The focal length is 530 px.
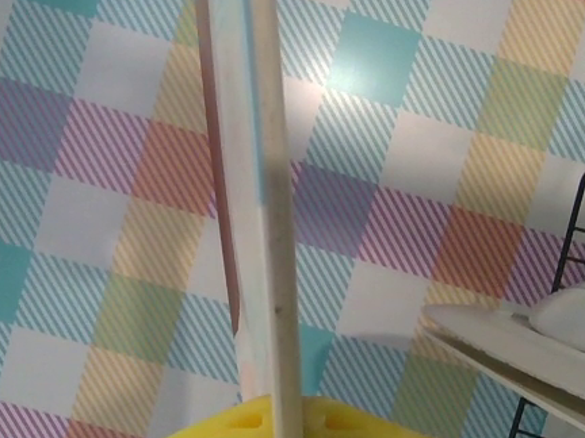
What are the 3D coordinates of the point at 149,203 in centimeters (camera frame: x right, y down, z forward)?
(-15.9, -1.7, 59.0)

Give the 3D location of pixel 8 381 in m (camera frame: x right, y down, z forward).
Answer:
(-0.320, 0.184, 0.592)

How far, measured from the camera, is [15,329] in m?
0.590

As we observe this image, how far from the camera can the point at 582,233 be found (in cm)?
60.7

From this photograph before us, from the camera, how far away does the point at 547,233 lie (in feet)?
1.993

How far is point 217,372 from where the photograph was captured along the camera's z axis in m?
0.602

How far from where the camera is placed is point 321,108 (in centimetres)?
59.4

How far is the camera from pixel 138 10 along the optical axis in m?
0.581

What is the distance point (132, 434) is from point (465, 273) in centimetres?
42.3

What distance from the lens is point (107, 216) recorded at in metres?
0.589

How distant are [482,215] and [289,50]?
0.286m

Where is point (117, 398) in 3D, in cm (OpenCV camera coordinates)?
(-19.9, 20.4, 59.8)

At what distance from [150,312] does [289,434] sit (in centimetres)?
55.2

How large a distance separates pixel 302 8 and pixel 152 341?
1.338ft

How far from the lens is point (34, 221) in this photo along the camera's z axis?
23.06 inches

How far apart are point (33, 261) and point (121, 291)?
0.338ft

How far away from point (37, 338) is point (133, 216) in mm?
176

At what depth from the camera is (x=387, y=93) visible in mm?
596
